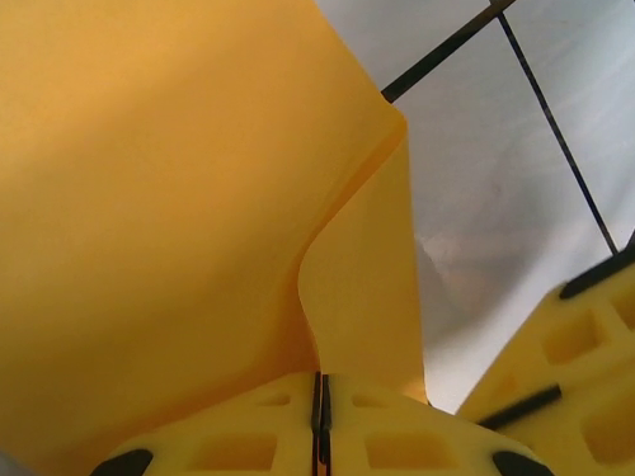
How far vertically does the thin orange paper sheet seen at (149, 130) sit from the gripper's forward line, in the gripper's own frame? [centimeters] Round it. up by 5 cm
is the thin orange paper sheet more right than the gripper fingers
True or false? false
